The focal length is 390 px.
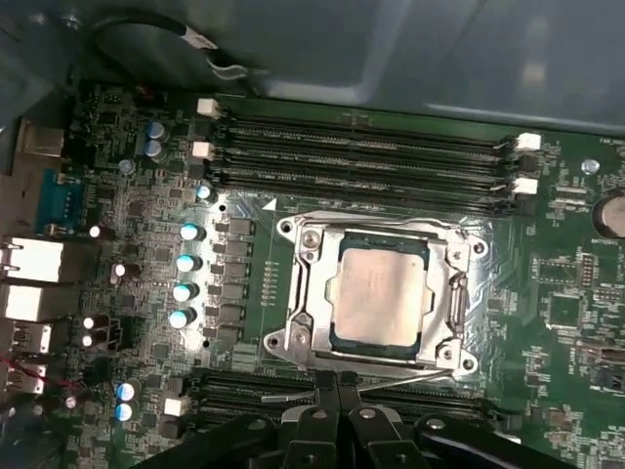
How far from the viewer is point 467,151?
0.188m

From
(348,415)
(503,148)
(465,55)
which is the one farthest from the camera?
(503,148)

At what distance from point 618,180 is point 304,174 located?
15.6 cm

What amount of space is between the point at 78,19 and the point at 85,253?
96 millimetres

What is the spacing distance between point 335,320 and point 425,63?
11.5 cm

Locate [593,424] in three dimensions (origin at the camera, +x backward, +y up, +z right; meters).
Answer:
(-0.184, -0.089, 0.136)

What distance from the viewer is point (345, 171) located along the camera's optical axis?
188mm

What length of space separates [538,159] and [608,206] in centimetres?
3.9

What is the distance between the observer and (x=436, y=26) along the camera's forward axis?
0.126m

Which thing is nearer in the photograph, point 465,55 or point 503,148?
point 465,55

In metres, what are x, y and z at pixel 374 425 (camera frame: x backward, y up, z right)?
(-0.105, -0.051, 0.018)

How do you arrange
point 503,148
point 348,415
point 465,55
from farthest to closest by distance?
point 503,148 → point 465,55 → point 348,415

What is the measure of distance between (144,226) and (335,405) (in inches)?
4.94

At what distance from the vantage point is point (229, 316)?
17.9 cm

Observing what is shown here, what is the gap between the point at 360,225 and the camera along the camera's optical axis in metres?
0.186

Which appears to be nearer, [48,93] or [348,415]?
[348,415]

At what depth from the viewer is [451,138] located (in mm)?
188

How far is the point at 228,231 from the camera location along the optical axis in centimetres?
18.7

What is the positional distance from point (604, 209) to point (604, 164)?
0.080 ft

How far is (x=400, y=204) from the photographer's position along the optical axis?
188 millimetres

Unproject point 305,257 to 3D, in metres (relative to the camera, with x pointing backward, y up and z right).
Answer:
(-0.185, -0.009, -0.002)

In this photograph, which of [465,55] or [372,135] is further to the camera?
[372,135]

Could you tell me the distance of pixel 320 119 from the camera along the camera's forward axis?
0.190m
